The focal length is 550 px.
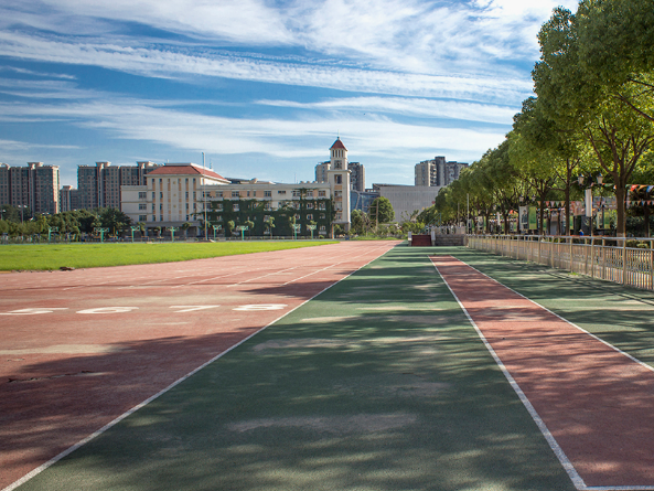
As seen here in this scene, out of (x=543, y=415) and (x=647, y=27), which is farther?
(x=647, y=27)

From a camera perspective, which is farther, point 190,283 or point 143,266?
point 143,266

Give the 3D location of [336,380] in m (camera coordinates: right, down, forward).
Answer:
(0.12, 1.60, 6.55)

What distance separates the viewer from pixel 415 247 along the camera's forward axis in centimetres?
6096

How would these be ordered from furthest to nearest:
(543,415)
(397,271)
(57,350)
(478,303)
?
(397,271) → (478,303) → (57,350) → (543,415)

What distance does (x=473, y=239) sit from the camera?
5633 cm

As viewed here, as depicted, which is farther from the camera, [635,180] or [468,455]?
[635,180]

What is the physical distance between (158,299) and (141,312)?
2.49 metres

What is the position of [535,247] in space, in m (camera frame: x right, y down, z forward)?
(11.10, 0.12, 29.25)

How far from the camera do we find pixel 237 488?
12.5 ft

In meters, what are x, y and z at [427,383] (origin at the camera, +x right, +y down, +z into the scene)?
(1.16, 1.59, 6.35)

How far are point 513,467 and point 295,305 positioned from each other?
375 inches

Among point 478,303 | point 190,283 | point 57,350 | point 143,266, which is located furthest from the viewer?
point 143,266

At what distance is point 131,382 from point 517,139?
36.3 m

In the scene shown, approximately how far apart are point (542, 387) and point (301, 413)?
108 inches

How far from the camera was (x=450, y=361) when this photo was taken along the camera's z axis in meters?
7.37

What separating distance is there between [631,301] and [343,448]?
11.3 metres

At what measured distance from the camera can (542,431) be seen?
4.79 m

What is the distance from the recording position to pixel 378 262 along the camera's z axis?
32.4 meters

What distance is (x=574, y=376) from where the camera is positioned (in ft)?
21.5

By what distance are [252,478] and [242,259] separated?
33.9 m

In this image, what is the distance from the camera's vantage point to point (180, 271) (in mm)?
25909

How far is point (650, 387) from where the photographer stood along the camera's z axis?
6.03 m
